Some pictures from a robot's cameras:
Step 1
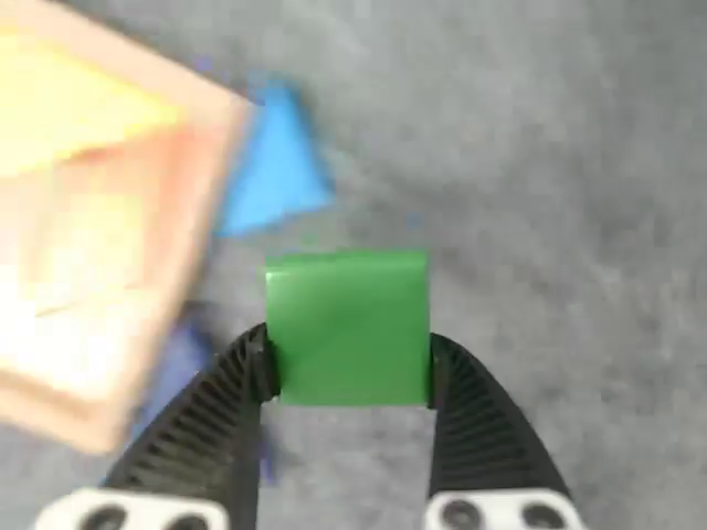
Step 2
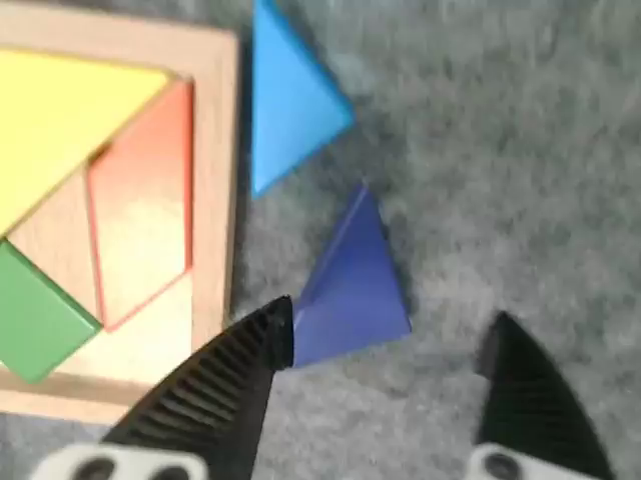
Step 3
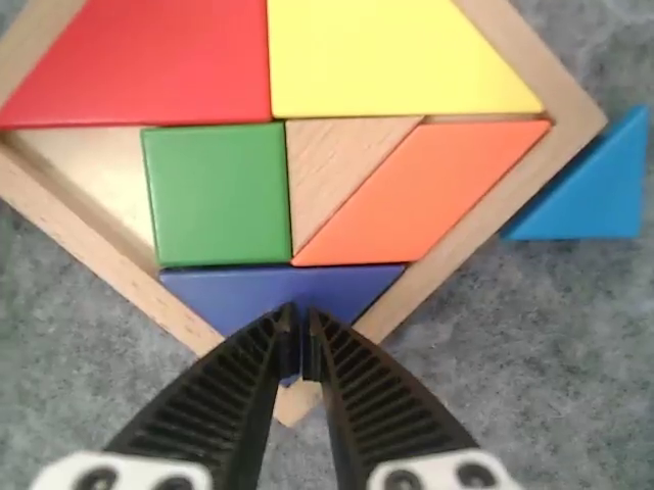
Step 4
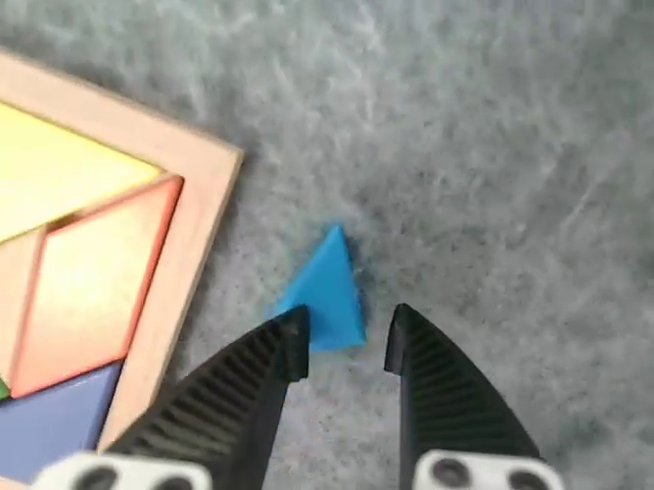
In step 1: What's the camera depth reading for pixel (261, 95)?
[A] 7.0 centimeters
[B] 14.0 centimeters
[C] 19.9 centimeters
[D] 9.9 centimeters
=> [B] 14.0 centimeters
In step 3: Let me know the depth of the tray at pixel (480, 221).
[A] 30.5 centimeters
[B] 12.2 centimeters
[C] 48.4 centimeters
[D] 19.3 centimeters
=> [B] 12.2 centimeters
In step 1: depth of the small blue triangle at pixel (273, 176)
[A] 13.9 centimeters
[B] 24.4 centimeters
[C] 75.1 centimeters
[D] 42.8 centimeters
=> [A] 13.9 centimeters
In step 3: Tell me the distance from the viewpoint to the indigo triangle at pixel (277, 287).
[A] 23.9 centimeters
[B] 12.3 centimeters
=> [B] 12.3 centimeters
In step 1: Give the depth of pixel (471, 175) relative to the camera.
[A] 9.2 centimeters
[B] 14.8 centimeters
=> [B] 14.8 centimeters
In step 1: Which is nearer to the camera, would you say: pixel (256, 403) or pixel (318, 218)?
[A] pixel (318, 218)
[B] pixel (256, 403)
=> [B] pixel (256, 403)
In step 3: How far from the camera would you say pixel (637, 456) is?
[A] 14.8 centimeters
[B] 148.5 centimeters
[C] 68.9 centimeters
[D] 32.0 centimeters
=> [A] 14.8 centimeters
